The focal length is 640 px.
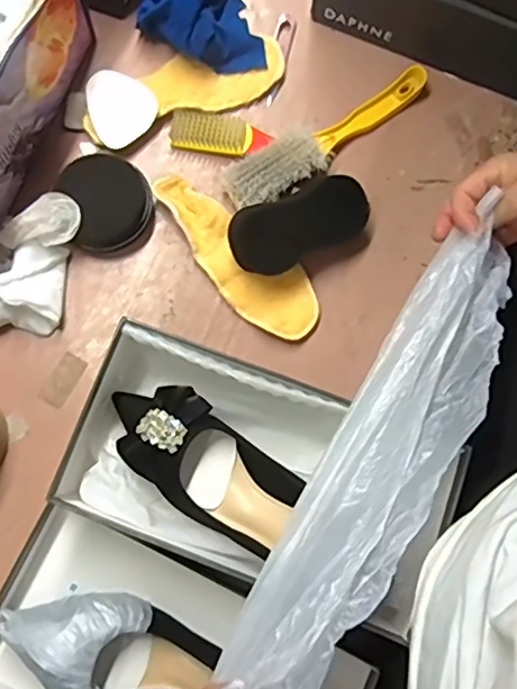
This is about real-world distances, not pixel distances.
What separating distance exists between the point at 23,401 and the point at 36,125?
260 millimetres

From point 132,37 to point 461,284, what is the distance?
1.404 ft

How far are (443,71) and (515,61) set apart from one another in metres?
0.07

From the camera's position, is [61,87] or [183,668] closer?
[183,668]

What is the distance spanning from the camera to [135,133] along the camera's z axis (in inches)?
24.15

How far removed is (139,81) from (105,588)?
0.48 m

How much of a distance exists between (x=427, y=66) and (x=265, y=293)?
0.30 m

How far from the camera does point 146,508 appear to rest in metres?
0.54

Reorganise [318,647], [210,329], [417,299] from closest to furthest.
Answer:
[318,647]
[417,299]
[210,329]

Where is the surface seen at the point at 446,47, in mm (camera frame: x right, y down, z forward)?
(185, -293, 627)

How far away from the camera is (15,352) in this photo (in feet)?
1.94

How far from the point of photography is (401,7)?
60.4 cm

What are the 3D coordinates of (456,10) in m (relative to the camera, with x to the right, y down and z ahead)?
(0.181, -0.306, 0.580)

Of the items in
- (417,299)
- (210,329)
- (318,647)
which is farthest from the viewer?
(210,329)

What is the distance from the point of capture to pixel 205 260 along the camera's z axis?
1.988 feet

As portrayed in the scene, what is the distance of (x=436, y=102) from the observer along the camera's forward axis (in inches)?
25.66

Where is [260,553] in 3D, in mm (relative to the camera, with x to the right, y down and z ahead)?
(1, 170, 526)

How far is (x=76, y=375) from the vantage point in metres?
0.59

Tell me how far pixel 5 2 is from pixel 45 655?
1.810 ft

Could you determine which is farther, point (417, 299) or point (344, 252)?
point (344, 252)

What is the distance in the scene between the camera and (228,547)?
53.4 cm

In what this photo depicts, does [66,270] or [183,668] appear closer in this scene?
[183,668]

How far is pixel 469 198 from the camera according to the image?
50.1 centimetres
